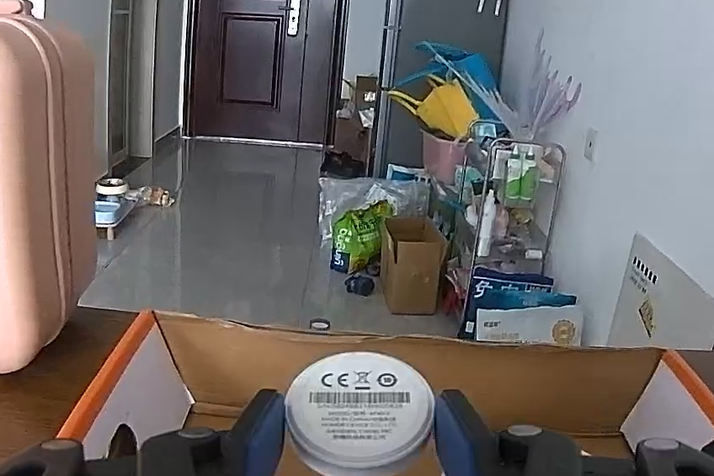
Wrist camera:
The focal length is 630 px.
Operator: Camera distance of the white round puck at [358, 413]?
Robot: 14.2 centimetres
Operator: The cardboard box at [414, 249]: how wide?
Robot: 22.5 centimetres
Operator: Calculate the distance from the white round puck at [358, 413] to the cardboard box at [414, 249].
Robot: 202.1 centimetres
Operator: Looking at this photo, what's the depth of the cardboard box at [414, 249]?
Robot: 215.5 centimetres
